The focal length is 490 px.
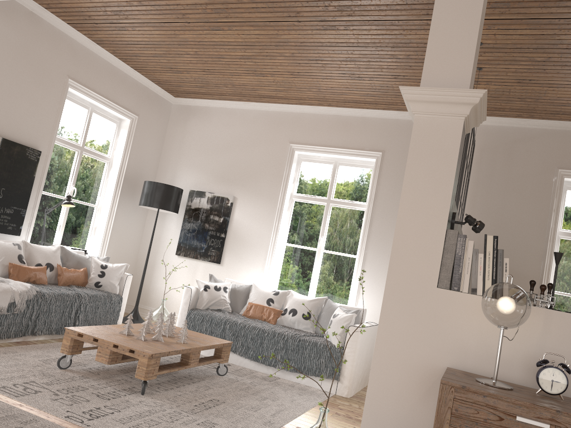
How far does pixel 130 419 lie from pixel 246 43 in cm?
350

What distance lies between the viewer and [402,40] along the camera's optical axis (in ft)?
13.7

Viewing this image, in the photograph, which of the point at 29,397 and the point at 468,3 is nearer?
the point at 468,3

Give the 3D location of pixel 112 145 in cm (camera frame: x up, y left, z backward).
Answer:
(89, 224, -642)

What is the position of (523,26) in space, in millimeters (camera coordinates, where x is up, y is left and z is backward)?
(1371, -1738, -3614)

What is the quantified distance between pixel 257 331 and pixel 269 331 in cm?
11

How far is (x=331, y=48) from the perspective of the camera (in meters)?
4.57

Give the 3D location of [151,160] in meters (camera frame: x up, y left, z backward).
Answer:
(0.75, 1.87, -6.88)

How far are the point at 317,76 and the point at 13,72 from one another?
3025mm

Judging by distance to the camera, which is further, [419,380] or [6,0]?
[6,0]

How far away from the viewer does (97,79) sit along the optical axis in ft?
19.0

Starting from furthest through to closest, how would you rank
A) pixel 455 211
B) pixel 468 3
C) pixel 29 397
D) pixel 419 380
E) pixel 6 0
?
pixel 6 0 → pixel 29 397 → pixel 455 211 → pixel 468 3 → pixel 419 380

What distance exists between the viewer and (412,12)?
12.2ft

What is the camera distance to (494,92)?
4817 mm

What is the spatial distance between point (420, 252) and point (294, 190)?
4192 mm

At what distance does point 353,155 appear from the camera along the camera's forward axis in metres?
6.05

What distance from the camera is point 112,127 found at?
6402mm

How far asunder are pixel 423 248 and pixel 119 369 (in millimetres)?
2709

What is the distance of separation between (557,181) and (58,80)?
5.38m

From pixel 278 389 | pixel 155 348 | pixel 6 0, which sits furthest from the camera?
pixel 6 0

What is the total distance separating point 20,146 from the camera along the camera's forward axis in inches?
195

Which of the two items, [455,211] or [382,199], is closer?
[455,211]

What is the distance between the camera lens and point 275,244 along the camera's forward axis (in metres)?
6.22
